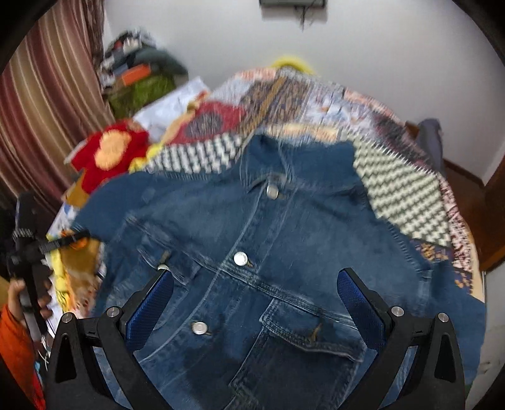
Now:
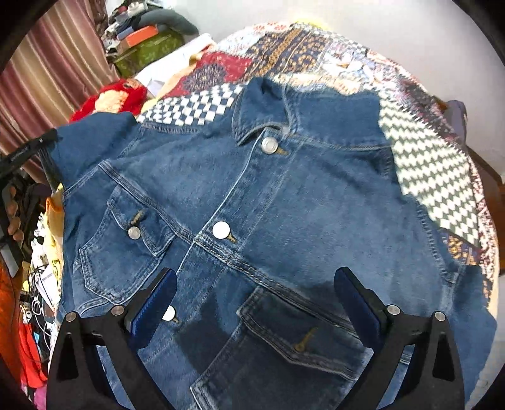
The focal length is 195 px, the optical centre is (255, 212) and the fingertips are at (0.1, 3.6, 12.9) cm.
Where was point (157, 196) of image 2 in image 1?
[179, 237]
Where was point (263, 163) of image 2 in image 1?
[268, 206]
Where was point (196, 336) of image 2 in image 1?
[228, 343]
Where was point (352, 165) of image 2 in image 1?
[335, 201]
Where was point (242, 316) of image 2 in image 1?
[264, 322]
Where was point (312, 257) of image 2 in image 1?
[312, 272]
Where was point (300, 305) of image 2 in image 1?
[307, 308]
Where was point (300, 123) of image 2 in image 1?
[294, 172]
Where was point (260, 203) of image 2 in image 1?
[269, 236]
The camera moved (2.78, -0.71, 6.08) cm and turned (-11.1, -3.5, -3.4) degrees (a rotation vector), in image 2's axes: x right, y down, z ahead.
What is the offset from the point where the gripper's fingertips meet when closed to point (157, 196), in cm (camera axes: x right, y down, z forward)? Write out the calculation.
Match in image 1: (179, 237)
Lens distortion: too large to triangulate
Depth by eye ≈ 22.8 cm
Right of the camera ≈ -12.6 cm
Down from the camera ≈ -2.0 cm
Offset = (right, down, depth) − fingertips = (-12.6, -2.0, 22.8) − (0.1, 3.6, 12.9) = (-12.7, -5.6, 9.9) cm
Is that point where the fingertips would close? no
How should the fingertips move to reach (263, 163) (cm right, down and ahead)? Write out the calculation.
Match in image 1: (268, 206)
Lens distortion: small
Corrected for the turn = (268, 206) rotated by (11.1, 3.5, 3.4) degrees = (282, 169)
Parallax in x = 282 − 263 = 19 px
Pixels from centre = 282 − 255 = 27 px
Depth = (focal length × move right − pixels from centre × move ahead) ÷ parallax = (195 × 2.78 − 27 × 6.08) ÷ 19 = (542.1 − 164.16) ÷ 19 = 377.94 ÷ 19 = 19.9 cm
Right of the camera = (x − centre x) × depth ÷ focal length = (263 − 255) × 19.9 ÷ 195 = 0.8 cm
Down from the camera = (y − centre y) × depth ÷ focal length = (163 − 212) × 19.9 ÷ 195 = -5.0 cm
Offset = (right, down, depth) − fingertips = (0.8, -5.0, 19.9) − (0.1, 3.6, 12.9) = (0.7, -8.6, 7.0) cm
Is that point where the fingertips would close? no
